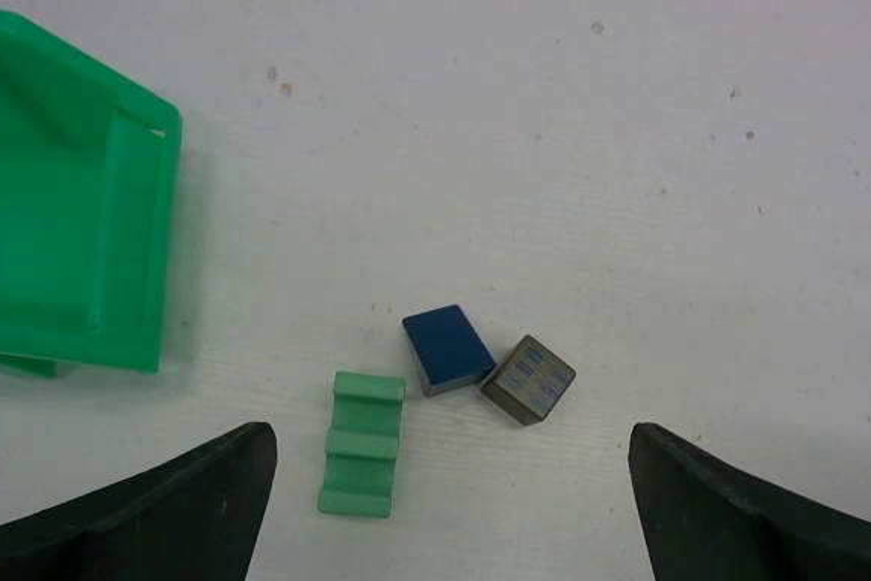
Splitting the photo into two halves along a vertical line through the gripper, is the green block located at (366, 419) found in the left or right part?
left
If the green block located at (366, 419) slid a bit rightward in the camera's view, would the room between it and the gripper become larger or smaller?
smaller
